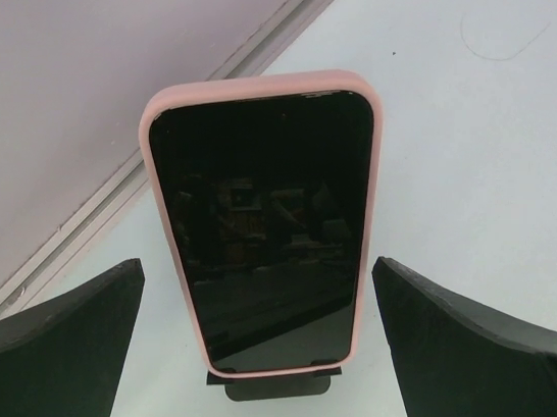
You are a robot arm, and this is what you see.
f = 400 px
Can you tell me if the pink case at (268, 86) is too wide for a gripper that opens to 10 cm?
no
Looking at the gripper camera image, is the phone narrower than 20 cm?
yes
The pink case at (268, 86) remains still. In the picture, must the phone travel down or up to get to it?
up
Is the stand at (289, 383) a place that the phone reaches by moving closer to the camera or farther from the camera?
farther
Hey, can you tell me whether the pink case at (268, 86) is closer to the camera or farther from it than the stand at (289, 383)?
closer
